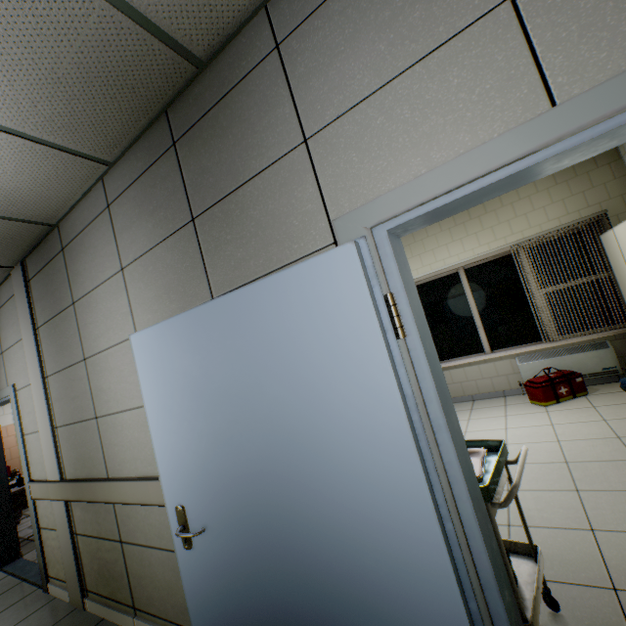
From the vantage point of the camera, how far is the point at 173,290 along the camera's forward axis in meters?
1.95

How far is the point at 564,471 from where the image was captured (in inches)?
112

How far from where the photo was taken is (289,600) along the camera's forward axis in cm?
138

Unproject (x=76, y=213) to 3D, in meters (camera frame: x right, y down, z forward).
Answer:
(-1.91, -0.80, 2.54)

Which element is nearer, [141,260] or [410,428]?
[410,428]

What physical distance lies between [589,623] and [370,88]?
107 inches

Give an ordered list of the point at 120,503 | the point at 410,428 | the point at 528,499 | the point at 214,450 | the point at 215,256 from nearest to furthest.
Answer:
the point at 410,428 < the point at 214,450 < the point at 215,256 < the point at 120,503 < the point at 528,499

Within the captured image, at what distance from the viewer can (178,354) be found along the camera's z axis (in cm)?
165

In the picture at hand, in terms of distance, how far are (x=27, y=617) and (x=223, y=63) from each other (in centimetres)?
485

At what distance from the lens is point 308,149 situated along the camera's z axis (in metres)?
1.40

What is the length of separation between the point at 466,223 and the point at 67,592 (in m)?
7.07

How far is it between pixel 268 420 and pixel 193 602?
1.15 meters

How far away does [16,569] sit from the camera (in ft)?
12.8

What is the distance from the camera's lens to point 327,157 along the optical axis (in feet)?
4.45

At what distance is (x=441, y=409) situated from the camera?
1.16m

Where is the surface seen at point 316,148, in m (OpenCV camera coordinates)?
(0.02, -0.73, 1.38)

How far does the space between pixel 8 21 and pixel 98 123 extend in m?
0.58

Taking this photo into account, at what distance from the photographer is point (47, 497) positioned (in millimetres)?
3027

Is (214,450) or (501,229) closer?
(214,450)

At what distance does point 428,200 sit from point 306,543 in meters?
1.47

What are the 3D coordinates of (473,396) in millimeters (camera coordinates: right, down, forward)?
(2882, 1498, 5605)

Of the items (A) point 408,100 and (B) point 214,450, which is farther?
(B) point 214,450

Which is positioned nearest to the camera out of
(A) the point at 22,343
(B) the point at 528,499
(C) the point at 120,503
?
(C) the point at 120,503
